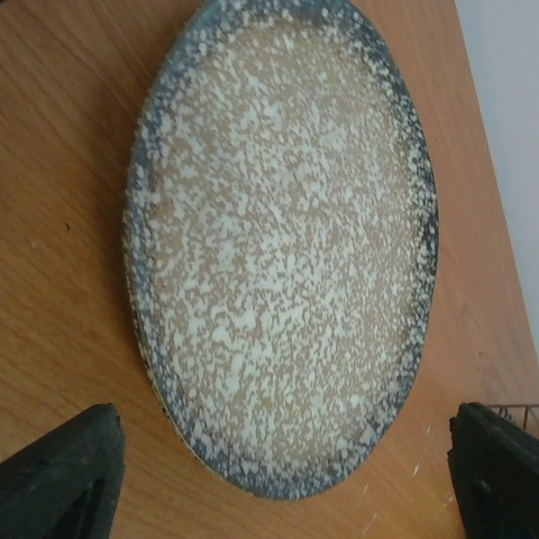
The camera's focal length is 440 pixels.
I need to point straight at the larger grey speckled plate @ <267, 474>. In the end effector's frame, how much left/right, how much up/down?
left by 0.3in, down by 4.1in
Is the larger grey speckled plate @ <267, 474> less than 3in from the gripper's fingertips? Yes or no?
no
